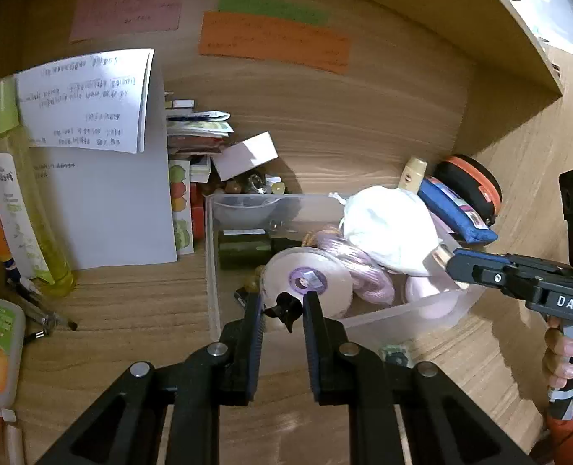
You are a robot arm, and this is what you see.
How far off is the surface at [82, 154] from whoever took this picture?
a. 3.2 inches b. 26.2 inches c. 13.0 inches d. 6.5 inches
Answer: d. 6.5 inches
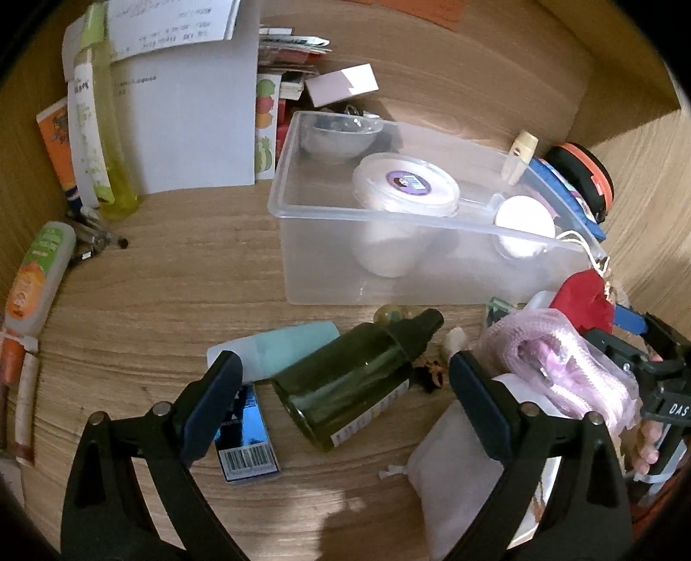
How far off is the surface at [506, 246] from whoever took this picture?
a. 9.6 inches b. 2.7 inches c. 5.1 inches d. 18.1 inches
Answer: c. 5.1 inches
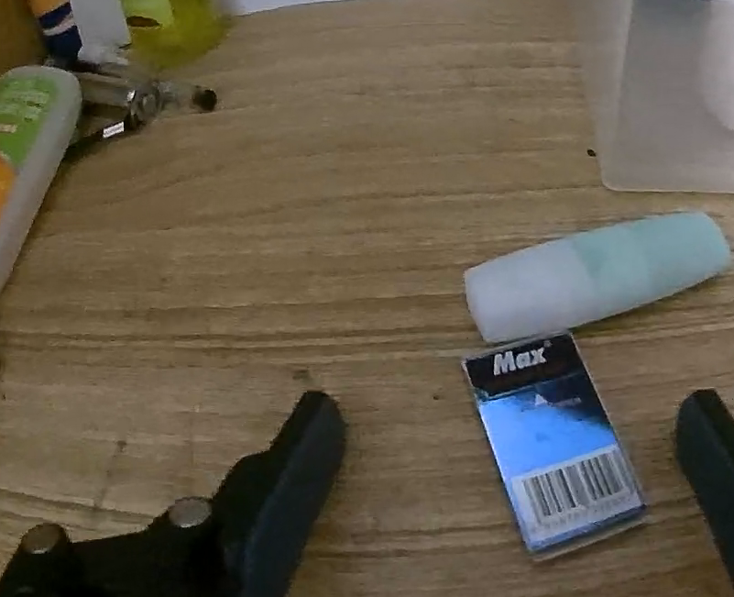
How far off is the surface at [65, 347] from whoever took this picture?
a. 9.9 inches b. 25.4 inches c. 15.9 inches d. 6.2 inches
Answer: d. 6.2 inches
